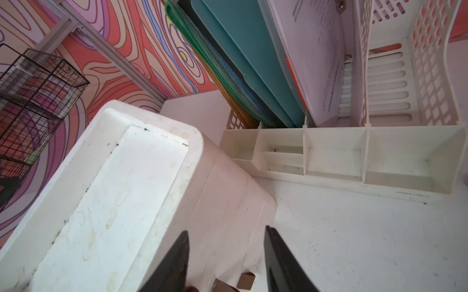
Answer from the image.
Find the distance between the low white tray located at [365, 151] and the camera. Give it in centimeters. No need to be exact.
23 cm.
Should the hand be moved left or right to match up with the low white tray located at [365, 151]?
Right.
